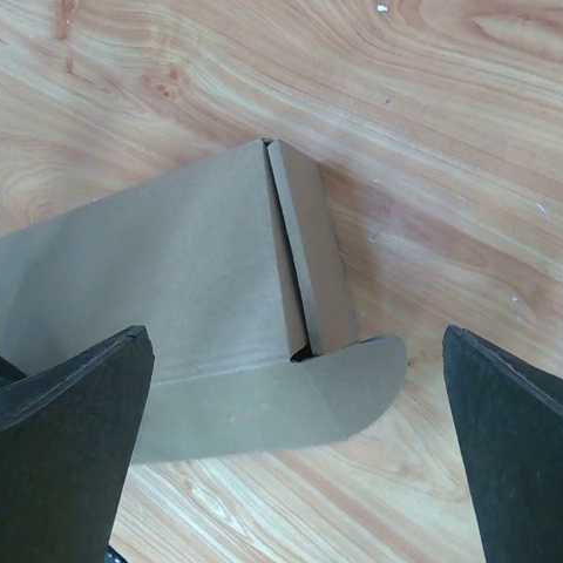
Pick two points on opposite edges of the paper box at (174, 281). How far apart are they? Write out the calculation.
Real size ≈ 12.6 cm
Endpoints: (139, 187), (239, 451)
Size in pixels = √((239 - 139)² + (451 - 187)²) = 282 px
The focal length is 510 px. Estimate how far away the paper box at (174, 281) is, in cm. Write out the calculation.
Depth = focal length · real size / size in pixels = 510 · 12.6 / 282 = 22.8 cm
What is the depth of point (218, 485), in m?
0.285
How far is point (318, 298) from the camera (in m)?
0.204
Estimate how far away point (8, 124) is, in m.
0.329
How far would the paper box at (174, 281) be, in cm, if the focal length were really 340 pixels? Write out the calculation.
Depth = focal length · real size / size in pixels = 340 · 12.6 / 282 = 15.2 cm
